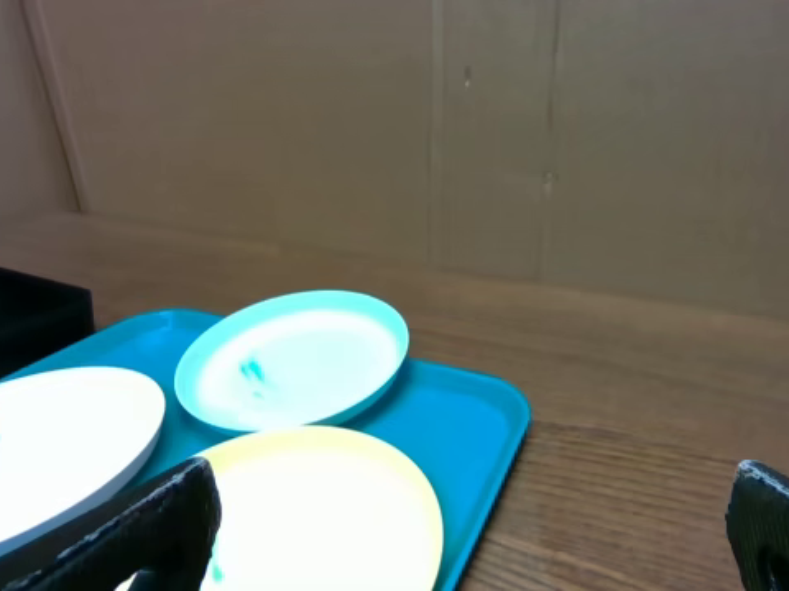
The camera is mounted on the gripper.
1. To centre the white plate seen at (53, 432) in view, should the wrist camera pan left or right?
Left
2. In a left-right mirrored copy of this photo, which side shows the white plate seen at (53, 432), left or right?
Right
